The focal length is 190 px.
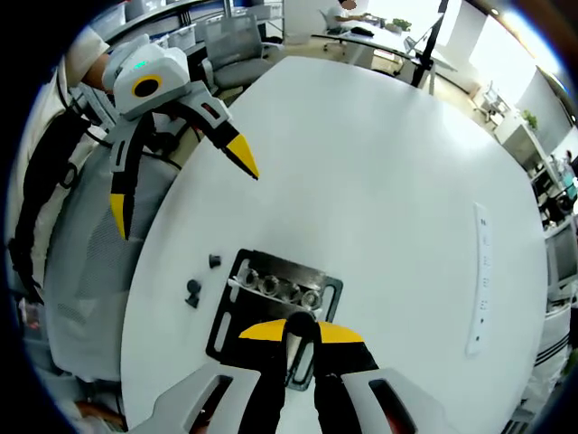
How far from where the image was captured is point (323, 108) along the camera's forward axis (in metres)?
0.35

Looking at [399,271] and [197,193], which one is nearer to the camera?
[399,271]

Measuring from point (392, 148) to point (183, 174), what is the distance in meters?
0.39

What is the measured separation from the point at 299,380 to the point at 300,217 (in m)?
0.22

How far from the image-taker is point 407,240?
25.2 cm

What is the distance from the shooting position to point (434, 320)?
0.685ft

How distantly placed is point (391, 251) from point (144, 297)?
0.38 metres

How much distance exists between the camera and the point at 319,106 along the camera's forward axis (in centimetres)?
35.0

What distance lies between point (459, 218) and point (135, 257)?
1.998ft

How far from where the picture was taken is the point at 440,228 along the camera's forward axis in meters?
0.26

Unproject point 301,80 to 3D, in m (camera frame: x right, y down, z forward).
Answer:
(0.011, -0.390, 0.394)

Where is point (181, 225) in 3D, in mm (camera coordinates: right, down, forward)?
(-177, -6, 256)

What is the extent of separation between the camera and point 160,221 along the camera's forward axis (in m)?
0.26

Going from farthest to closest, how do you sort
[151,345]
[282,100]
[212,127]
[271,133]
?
[282,100], [271,133], [151,345], [212,127]

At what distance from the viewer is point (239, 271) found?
0.23 m

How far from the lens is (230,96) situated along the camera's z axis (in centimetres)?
139.2

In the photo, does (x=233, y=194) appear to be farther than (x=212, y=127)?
Yes
